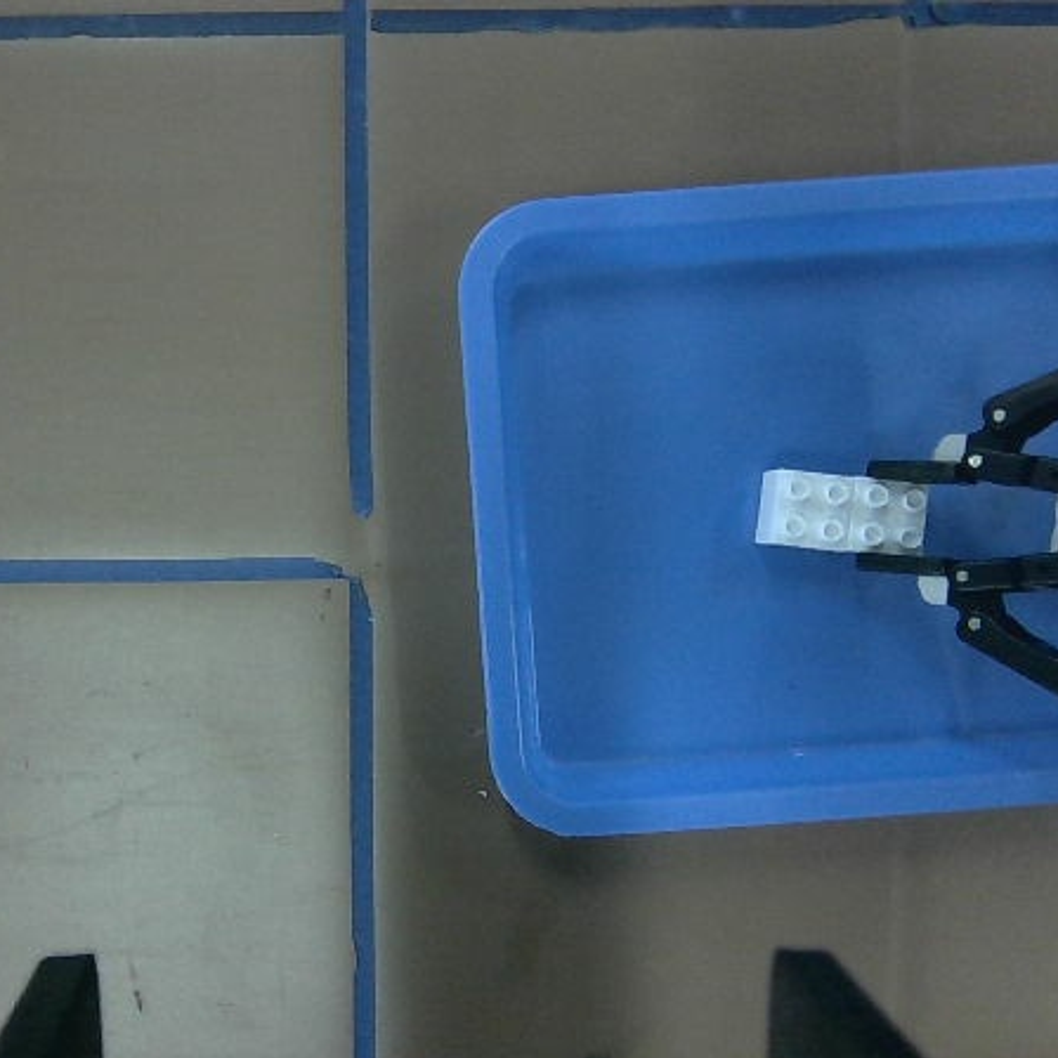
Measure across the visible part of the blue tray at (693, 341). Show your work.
Physical span ≈ 25.8 cm
Edge pixels: (779, 186), (820, 817)
Span in the image = √((820 − 779)² + (817 − 186)²) = 632 px
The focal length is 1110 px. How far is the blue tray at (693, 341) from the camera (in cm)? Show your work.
Depth = focal length × physical span / span in the image = 1110 × 25.8 / 632 = 45.3 cm
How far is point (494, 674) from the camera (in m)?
0.451
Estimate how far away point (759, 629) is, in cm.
48.2
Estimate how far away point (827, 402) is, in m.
0.471
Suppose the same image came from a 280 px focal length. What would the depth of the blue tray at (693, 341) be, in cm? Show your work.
Depth = focal length × physical span / span in the image = 280 × 25.8 / 632 = 11.4 cm
